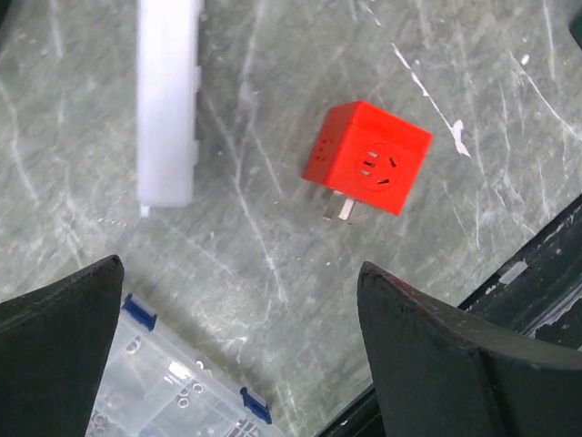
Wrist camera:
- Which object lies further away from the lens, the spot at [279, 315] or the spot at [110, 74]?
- The spot at [279, 315].
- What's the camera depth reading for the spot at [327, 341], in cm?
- About 34.5 centimeters.
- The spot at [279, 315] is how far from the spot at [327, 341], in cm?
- Best guess: 5.1 centimeters.
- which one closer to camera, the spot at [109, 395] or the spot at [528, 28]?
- The spot at [109, 395] is in front.
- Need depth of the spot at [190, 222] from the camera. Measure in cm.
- About 29.7 centimeters from the camera.
